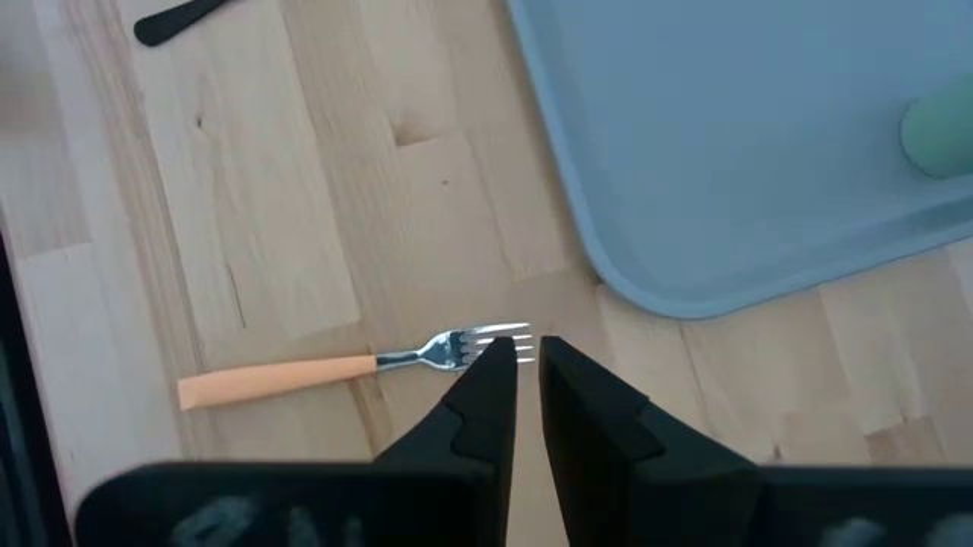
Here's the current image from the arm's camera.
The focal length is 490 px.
### If the photo were mistakenly rotated 180 degrees and then flipped top-to-bottom, which side of centre would the thin handle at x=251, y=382 be on, right or left?
Right

### After a vertical cut through the gripper's center, which piece, left or right, should I keep to hold on to the thin handle?
Left

